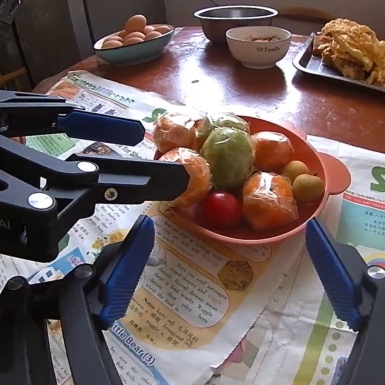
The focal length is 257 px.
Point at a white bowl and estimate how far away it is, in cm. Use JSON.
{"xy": [257, 46], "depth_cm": 37.3}
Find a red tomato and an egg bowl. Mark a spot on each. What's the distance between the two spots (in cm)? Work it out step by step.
Red tomato: at (222, 207), depth ≈ 17.8 cm
Egg bowl: at (134, 42), depth ≈ 45.0 cm
Gap in the image plane ≈ 32.3 cm
Depth gap = 45.0 - 17.8 = 27.2 cm
Straight-line distance = sqrt(gap in the image plane^2 + depth gap^2) = sqrt(32.3^2 + 27.2^2) = 42.2 cm
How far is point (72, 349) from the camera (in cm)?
4.0
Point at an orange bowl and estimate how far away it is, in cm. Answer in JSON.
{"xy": [316, 190], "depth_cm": 18.0}
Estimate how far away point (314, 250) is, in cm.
10.3
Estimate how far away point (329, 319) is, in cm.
13.5
